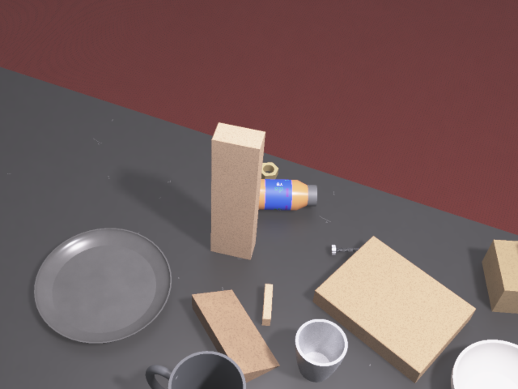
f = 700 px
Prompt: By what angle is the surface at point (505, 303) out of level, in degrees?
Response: Roughly 90°.

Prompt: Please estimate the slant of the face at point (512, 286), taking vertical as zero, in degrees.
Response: Roughly 89°.

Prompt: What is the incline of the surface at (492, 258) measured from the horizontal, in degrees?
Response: Roughly 90°.

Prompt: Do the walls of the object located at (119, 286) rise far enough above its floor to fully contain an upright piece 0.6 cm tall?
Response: Yep.

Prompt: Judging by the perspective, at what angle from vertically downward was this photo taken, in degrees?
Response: Roughly 40°.

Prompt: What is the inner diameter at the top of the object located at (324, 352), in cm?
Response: Roughly 5.3 cm.

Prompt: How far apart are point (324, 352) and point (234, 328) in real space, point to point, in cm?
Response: Roughly 11.3 cm.

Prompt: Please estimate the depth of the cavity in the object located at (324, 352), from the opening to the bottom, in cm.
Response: Roughly 5.8 cm.

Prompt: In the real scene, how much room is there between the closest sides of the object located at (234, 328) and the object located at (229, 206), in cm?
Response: Roughly 5.2 cm.

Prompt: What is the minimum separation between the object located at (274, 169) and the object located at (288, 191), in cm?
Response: Roughly 2.2 cm.

